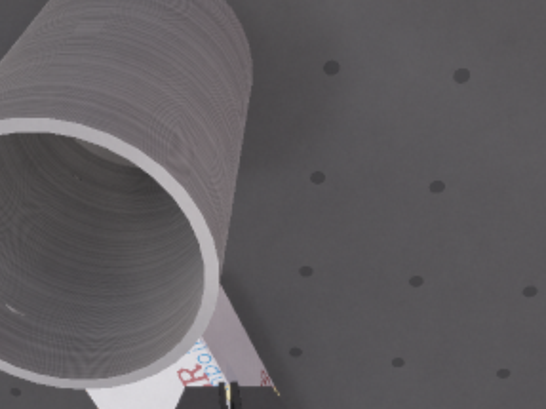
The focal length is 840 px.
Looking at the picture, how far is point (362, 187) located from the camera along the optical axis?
0.284 m

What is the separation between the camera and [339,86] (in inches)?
10.47

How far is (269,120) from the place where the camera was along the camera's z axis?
0.273 m

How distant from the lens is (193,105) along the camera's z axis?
189 mm

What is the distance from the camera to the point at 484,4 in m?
0.252

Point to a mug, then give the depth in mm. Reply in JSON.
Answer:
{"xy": [75, 214], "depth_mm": 246}

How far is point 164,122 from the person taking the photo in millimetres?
173

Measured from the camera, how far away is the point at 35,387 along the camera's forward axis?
339 millimetres
